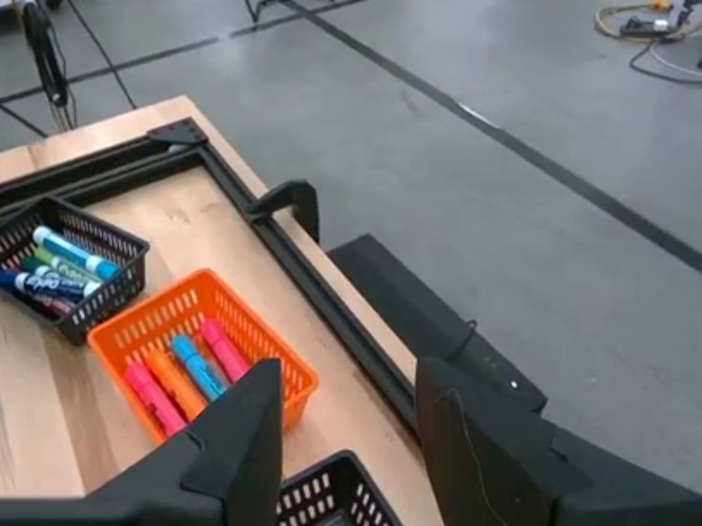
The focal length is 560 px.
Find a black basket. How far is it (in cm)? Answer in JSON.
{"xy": [4, 245], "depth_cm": 54.5}
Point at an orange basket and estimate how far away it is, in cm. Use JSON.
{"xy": [199, 297], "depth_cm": 47.6}
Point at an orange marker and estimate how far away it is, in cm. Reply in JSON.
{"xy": [180, 388], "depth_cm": 43.3}
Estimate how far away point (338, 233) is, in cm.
184.4
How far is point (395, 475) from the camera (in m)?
0.395
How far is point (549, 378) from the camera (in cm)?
141.1
